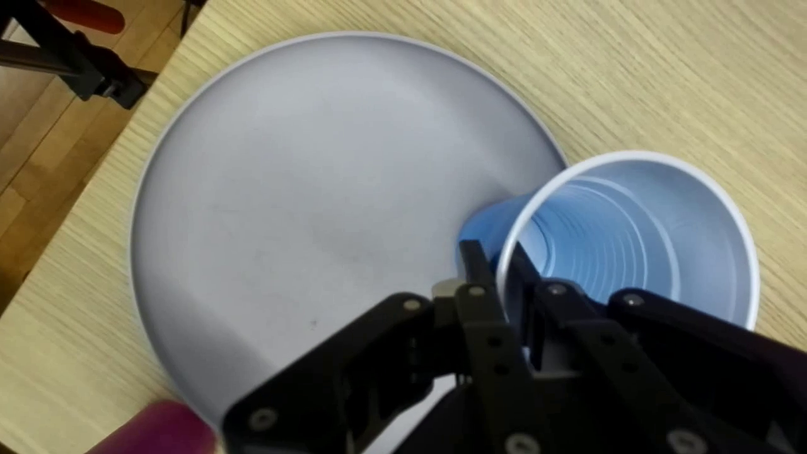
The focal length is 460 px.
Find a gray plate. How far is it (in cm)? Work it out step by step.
Position in the image: (335, 153)
Edges: (136, 299), (493, 79)
Size in the image = √((493 - 136)² + (299 - 79)²) = 419 px
Real size ≈ 24.9 cm
Depth = focal length × real size / size in the image = 460 × 24.9 / 419 = 27.3 cm
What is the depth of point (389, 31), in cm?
25.6
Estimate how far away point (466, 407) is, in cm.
8.8
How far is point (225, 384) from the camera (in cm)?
29.4
